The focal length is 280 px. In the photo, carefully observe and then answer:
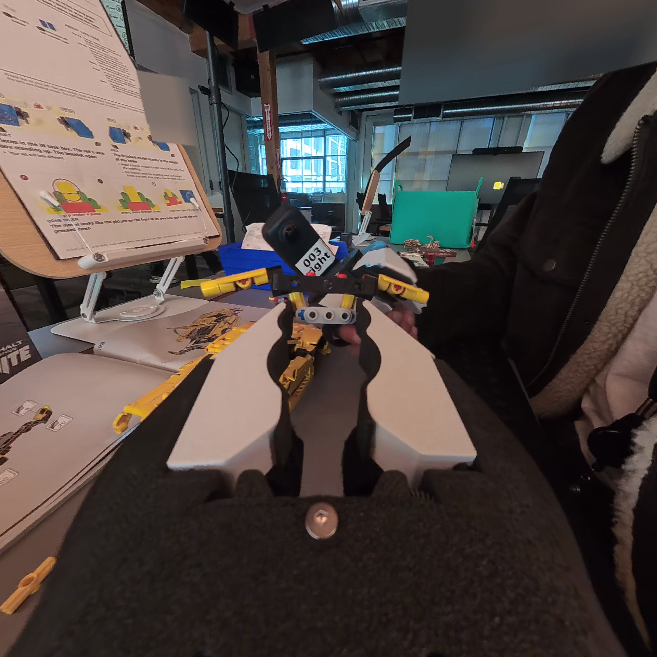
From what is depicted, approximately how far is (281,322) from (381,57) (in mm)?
6303

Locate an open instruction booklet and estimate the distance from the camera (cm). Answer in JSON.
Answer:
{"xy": [71, 409], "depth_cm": 28.3}

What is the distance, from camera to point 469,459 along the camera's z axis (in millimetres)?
64

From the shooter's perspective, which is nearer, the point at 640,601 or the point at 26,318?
the point at 640,601

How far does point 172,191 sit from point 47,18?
0.26 metres

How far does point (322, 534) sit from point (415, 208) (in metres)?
1.54

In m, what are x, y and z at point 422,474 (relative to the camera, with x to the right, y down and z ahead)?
(0.022, 0.033, 0.063)

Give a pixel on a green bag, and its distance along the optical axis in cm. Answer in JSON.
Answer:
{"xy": [434, 217], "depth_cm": 136.2}

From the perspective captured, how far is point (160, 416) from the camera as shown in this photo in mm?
73

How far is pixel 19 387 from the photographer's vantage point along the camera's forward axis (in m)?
0.31

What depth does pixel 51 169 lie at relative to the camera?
36.0 cm

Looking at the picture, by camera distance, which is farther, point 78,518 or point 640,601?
point 640,601

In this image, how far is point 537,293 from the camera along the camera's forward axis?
34.3 centimetres

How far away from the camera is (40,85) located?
0.37m

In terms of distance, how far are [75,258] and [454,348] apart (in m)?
0.53

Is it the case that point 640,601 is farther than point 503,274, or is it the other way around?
point 503,274

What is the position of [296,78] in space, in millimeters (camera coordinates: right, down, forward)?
(-546, -4320, 4757)

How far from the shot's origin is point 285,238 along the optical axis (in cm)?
27.4

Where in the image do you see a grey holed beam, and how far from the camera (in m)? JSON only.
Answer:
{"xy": [325, 315], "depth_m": 0.136}

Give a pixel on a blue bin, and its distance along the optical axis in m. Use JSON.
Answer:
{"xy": [248, 257], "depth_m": 0.665}

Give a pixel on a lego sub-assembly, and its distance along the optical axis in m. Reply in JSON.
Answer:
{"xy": [320, 284], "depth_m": 0.134}

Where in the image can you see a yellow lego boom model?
(170, 386)

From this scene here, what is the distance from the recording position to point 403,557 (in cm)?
4.5
